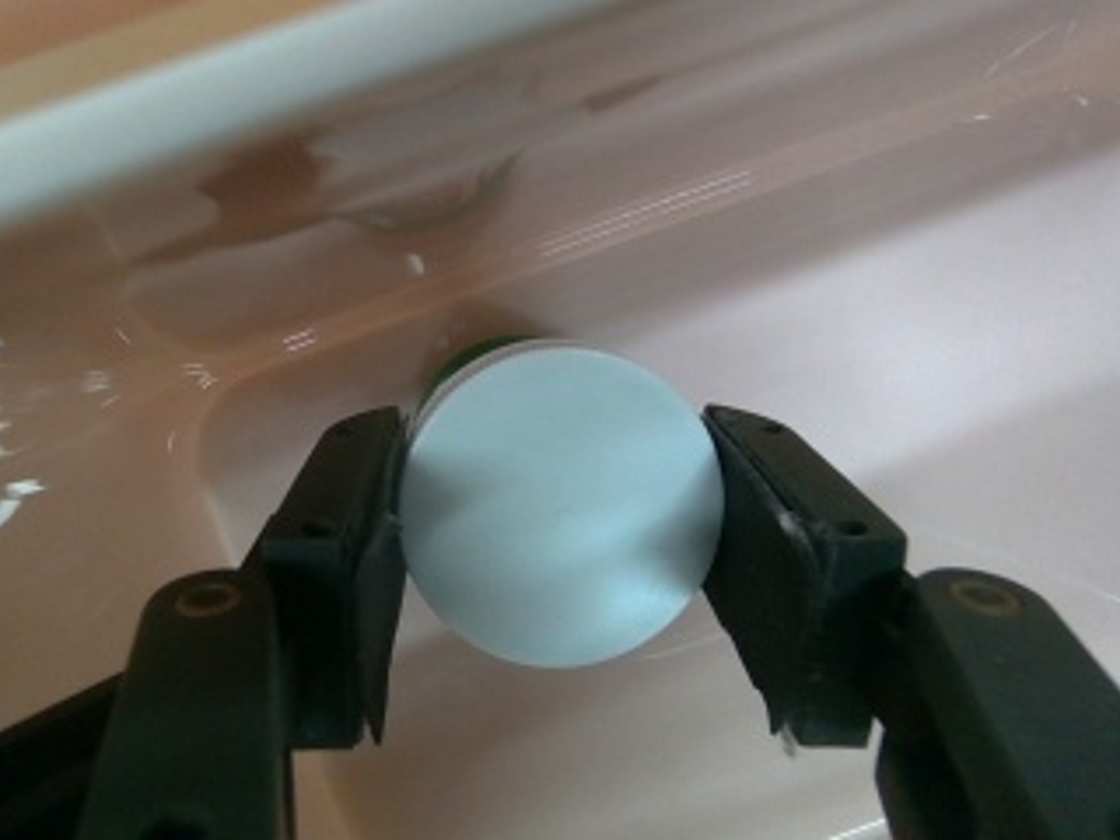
### In this image, is the pale round disc narrower than 2 cm? (Y/N)
N.

### Please tell me the depth of the pale round disc as seen from the camera. No need to be exact.
9 cm.

